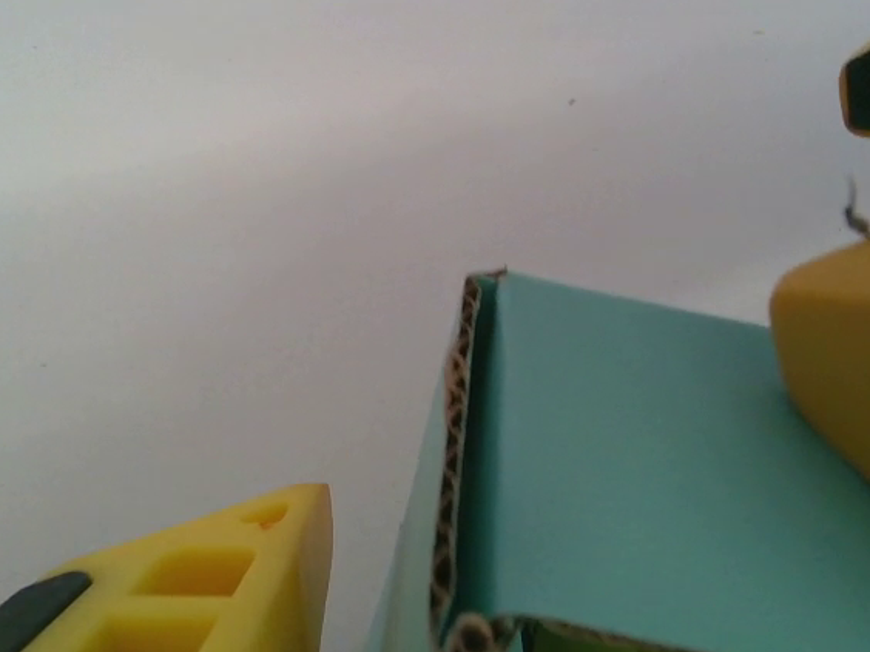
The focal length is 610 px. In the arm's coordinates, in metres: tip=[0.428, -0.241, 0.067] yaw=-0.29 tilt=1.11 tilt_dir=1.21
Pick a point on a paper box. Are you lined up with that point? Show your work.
Paper box: at (713, 529)
Going straight down, the gripper lands at: (390, 579)
Gap right in the picture ≈ 0.024 m
Gap up in the picture ≈ -0.012 m, after correcting for the viewing angle (in raw pixels, the point is above the landing spot)
Picture right, in the arm's axes = (cos(yaw), sin(yaw)) = (cos(-0.29), sin(-0.29)) = (0.958, -0.286)
Picture up, in the arm's axes = (-sin(yaw), cos(yaw)) = (0.286, 0.958)
Move = gap right × picture right + gap up × picture up = 0.024 × (0.958, -0.286) + (-0.012) × (0.286, 0.958) = (0.020, -0.018) m
New position = tip + move = (0.428, -0.241) + (0.020, -0.018) = (0.448, -0.259) m
Length of the move = √(0.020² + (-0.018)²) = 0.027 m
Lined up (within 0.02 m)? 0.027 ≥ 0.02, so no
